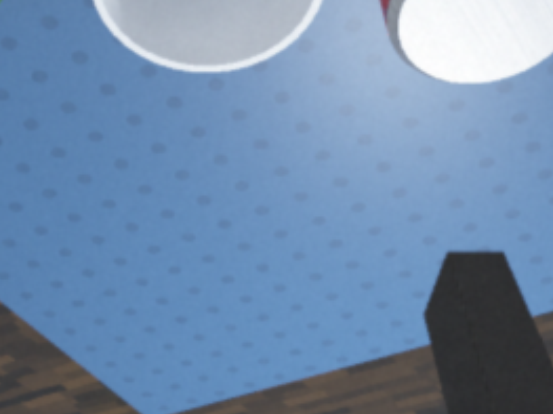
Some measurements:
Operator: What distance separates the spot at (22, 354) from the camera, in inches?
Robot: 89.0 in
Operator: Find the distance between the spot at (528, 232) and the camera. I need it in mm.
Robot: 615 mm
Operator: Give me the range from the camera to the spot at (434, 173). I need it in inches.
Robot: 22.2 in
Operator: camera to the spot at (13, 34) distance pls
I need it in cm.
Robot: 45.6 cm
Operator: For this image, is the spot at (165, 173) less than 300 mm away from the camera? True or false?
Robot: false
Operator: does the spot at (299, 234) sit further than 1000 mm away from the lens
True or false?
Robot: false
